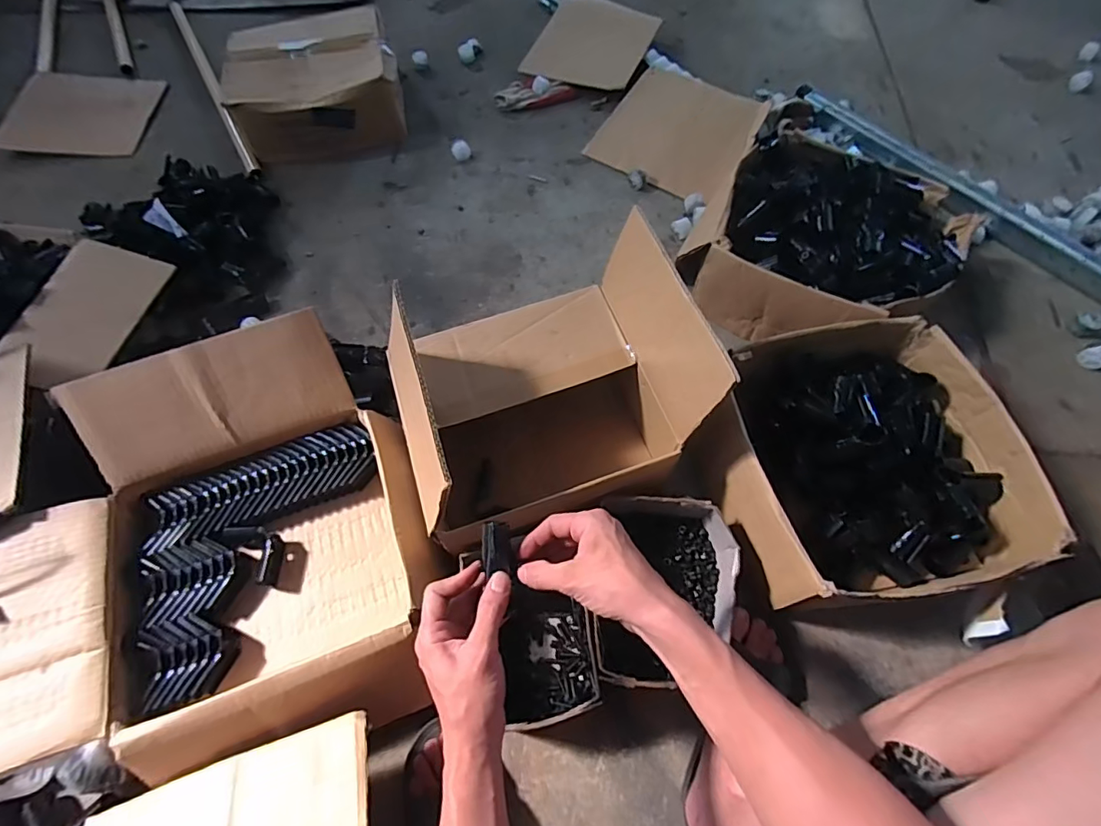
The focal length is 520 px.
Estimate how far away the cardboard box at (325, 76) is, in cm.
108.0
